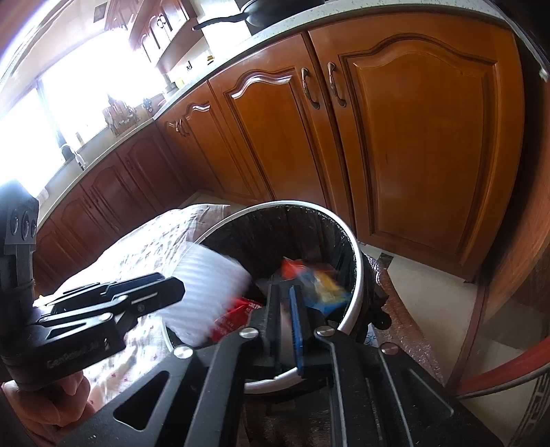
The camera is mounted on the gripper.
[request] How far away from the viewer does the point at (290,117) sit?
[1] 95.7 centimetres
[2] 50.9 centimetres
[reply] 2
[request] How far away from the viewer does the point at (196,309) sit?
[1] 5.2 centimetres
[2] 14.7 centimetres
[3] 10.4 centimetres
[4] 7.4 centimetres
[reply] 2
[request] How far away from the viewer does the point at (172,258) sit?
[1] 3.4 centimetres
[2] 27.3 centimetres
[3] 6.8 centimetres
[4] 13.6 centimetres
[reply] 2
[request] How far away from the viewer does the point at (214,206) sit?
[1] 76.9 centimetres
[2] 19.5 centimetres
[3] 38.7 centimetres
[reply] 3
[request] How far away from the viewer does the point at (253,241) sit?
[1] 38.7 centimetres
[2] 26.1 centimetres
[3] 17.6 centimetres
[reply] 2
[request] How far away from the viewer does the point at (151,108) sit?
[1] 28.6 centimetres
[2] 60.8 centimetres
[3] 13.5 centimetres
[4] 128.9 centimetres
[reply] 4
